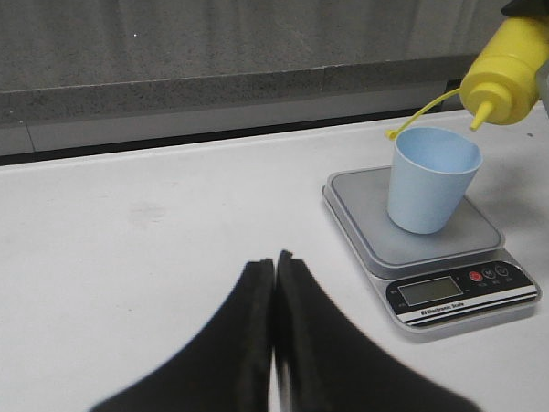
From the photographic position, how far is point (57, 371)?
1.158ft

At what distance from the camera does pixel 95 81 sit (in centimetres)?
52.4

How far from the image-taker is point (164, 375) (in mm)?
67

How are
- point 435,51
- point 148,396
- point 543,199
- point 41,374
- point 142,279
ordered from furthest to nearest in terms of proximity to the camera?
point 435,51 > point 543,199 > point 142,279 > point 41,374 > point 148,396

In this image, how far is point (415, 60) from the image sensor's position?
0.630m

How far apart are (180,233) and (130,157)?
16.2 cm

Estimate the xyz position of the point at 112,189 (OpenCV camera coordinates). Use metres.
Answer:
(-0.189, -0.019, 0.525)

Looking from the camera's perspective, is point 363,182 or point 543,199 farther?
point 543,199

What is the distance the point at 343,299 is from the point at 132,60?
40.1cm

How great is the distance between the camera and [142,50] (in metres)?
0.604

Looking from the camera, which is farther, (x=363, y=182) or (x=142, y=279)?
(x=363, y=182)

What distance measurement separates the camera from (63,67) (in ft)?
1.799

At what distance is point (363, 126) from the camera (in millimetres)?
664

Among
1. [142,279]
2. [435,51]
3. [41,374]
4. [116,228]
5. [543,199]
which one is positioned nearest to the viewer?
[41,374]

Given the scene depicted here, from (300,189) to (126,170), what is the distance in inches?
8.56

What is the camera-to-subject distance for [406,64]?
0.628 m

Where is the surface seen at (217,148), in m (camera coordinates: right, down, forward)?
(-0.077, -0.078, 0.602)

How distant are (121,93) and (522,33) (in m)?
0.422

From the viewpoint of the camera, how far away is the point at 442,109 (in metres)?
0.726

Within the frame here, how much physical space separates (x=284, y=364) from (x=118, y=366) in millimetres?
305

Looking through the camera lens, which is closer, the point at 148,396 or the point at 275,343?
the point at 148,396

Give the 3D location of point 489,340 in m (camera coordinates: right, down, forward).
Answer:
(0.182, 0.114, 0.390)

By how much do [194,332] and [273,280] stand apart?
0.287 meters
